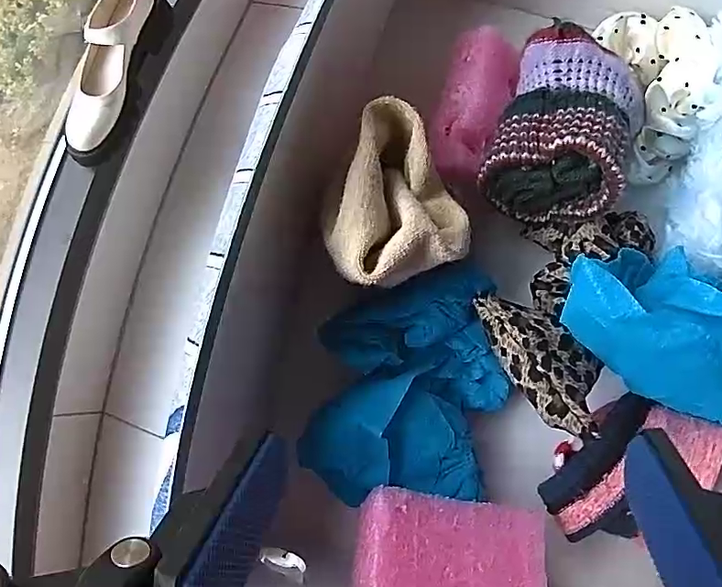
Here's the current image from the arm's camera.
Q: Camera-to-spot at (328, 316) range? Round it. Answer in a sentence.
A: Its depth is about 24 cm.
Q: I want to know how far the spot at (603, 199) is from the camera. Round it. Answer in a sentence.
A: The camera is 18 cm from the spot at (603, 199).
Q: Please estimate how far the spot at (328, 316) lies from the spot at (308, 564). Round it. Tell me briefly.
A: Approximately 10 cm.
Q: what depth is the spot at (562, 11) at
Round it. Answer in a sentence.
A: The spot at (562, 11) sits about 25 cm away.
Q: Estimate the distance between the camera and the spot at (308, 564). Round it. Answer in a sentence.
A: It's 21 cm away.
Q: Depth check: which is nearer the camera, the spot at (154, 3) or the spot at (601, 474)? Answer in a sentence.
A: The spot at (601, 474) is nearer.
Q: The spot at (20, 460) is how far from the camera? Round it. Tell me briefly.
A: Around 65 cm.
